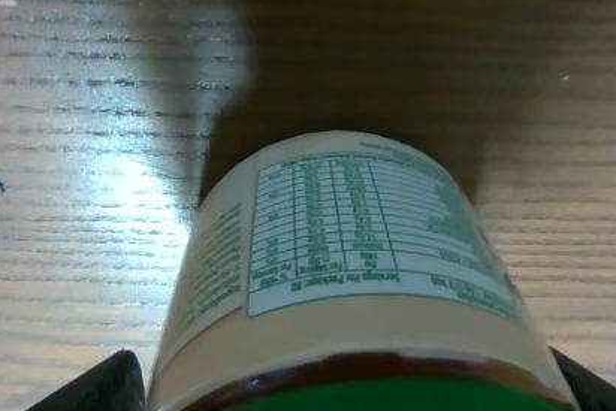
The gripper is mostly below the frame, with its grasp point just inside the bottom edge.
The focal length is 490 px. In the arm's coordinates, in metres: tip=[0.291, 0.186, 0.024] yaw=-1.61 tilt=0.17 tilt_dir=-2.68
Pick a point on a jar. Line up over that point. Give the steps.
Jar: pixel (346, 290)
Going straight down, the gripper lands at: (314, 270)
Offset right in the image ≈ 0.002 m
Offset up in the image ≈ 0.038 m (as if seen from straight overhead; perspective puts the point's pixel below the landing spot)
Image right, in the arm's axes = (cos(yaw), sin(yaw)) = (cos(-1.61), sin(-1.61)) = (-0.039, -0.999)
Image up, in the arm's axes = (-sin(yaw), cos(yaw)) = (0.999, -0.039)
Move = offset right × image right + offset up × image up = 0.002 × (-0.039, -0.999) + 0.038 × (0.999, -0.039) = (0.038, -0.003) m
Goal = tip + move = (0.291, 0.186) + (0.038, -0.003) = (0.329, 0.183) m
Length of the move = √(0.038² + (-0.003)²) = 0.038 m
Lined up before moving (within 0.02 m)? 0.038 ≥ 0.02, so no
